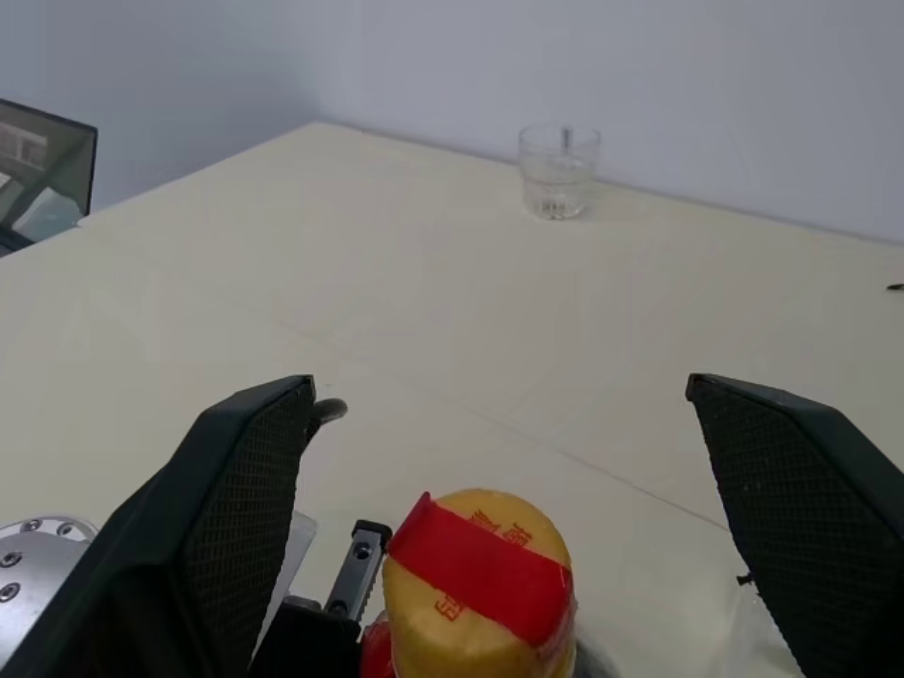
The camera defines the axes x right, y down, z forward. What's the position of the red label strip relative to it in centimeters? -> (1.0, 4.0, 9.1)
